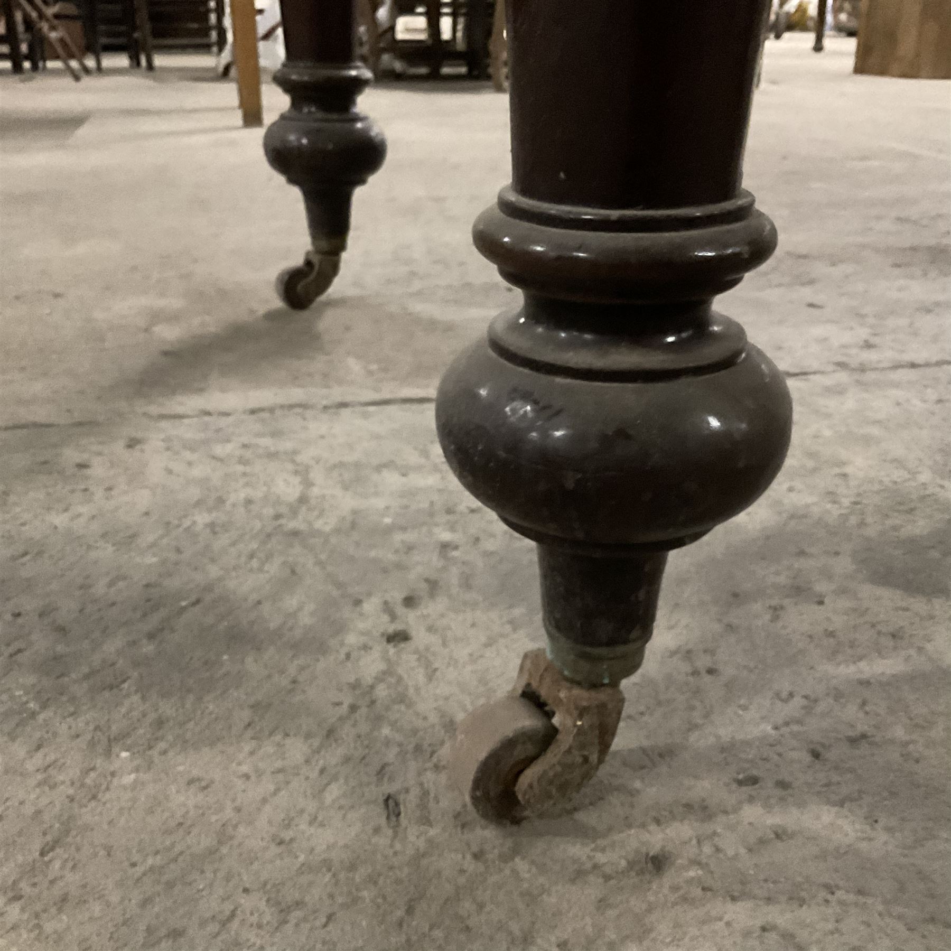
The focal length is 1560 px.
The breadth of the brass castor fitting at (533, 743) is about 1.5 inches.
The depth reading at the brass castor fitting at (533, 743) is 18.8 inches.
